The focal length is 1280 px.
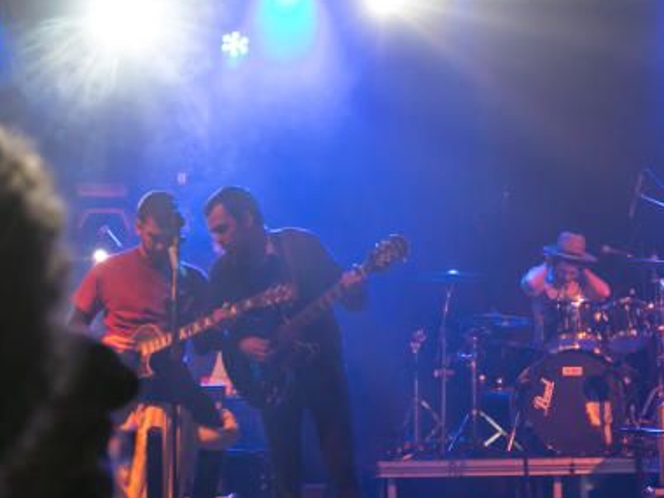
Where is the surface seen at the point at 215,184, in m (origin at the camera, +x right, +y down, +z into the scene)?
(-1.15, -0.65, 13.23)

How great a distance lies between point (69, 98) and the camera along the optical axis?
12878 millimetres

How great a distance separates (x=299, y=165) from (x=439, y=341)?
2.45 metres

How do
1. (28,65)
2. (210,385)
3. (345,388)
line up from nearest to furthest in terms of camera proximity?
(345,388) < (210,385) < (28,65)

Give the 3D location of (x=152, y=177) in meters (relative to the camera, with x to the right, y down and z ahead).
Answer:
(-1.77, -0.72, 13.21)

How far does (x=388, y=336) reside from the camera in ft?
43.3

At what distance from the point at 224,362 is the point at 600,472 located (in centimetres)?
396

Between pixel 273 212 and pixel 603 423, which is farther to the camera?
pixel 273 212

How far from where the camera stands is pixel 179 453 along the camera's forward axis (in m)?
7.93

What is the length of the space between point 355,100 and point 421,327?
249 cm

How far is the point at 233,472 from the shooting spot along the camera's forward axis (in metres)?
9.59

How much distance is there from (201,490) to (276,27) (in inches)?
237

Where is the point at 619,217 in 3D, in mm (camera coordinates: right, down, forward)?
(3080, -336, 13529)

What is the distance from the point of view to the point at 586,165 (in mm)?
13600

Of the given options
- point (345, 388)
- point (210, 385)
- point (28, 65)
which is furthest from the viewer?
point (28, 65)

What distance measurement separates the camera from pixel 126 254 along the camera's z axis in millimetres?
8339

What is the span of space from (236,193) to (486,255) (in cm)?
536

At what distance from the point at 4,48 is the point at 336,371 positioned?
5.75 metres

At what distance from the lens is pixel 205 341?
8.55 metres

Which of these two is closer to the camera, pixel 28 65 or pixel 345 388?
pixel 345 388

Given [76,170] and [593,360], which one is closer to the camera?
[593,360]

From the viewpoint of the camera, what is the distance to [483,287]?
13.5m

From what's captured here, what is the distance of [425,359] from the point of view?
12.9 meters
